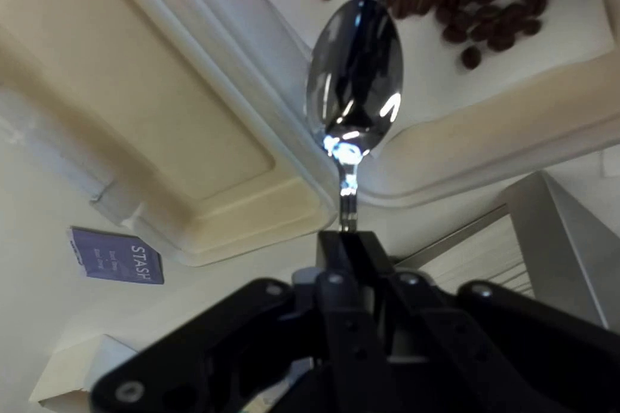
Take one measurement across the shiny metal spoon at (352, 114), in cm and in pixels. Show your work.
True size ≈ 3.4 cm
Edges: (306, 111), (395, 118)
Size in the image = √((395 - 306)² + (118 - 111)²) = 89 px
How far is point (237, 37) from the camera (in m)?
0.22
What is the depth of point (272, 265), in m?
0.36
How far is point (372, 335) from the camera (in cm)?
9.5
